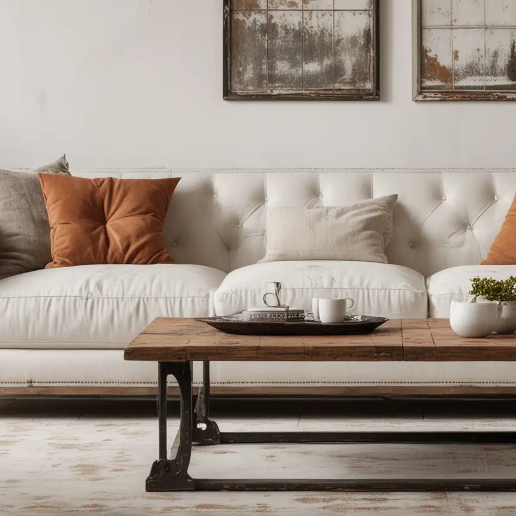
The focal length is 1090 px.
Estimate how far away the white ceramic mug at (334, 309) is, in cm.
276.6
